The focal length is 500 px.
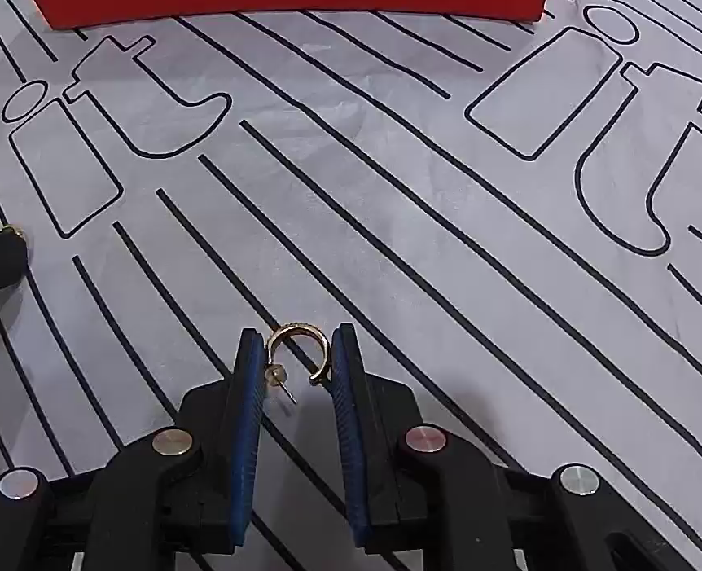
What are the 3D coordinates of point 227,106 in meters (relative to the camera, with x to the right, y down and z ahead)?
(-0.044, -0.063, 0.168)

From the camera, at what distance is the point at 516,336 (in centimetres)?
12.8

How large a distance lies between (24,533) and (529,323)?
0.397ft

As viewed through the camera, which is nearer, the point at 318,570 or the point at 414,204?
the point at 318,570

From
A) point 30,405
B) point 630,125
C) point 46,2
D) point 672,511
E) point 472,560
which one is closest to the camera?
point 472,560

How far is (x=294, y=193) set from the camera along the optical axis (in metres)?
0.151

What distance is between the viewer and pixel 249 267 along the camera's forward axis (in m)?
0.142

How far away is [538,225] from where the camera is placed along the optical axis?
0.459ft

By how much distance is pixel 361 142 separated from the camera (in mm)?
157

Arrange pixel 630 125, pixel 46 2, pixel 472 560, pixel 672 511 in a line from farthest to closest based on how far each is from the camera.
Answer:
pixel 46 2
pixel 630 125
pixel 672 511
pixel 472 560

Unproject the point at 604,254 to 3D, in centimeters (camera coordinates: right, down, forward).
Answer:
(7.4, -0.7, 13.4)

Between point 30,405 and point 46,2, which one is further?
point 46,2

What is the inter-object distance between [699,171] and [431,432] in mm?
138

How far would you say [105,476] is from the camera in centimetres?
6.4

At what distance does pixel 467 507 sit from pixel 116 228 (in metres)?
0.136

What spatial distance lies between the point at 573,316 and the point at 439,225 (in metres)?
0.047

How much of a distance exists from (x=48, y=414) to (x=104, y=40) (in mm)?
170

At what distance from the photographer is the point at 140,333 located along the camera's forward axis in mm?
137

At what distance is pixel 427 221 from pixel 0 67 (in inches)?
9.08

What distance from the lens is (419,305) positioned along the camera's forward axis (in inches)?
5.28

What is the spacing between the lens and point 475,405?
12.2cm

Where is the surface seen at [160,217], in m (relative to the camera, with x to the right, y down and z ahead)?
(-0.060, -0.021, 0.152)

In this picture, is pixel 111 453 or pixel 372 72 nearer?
pixel 111 453
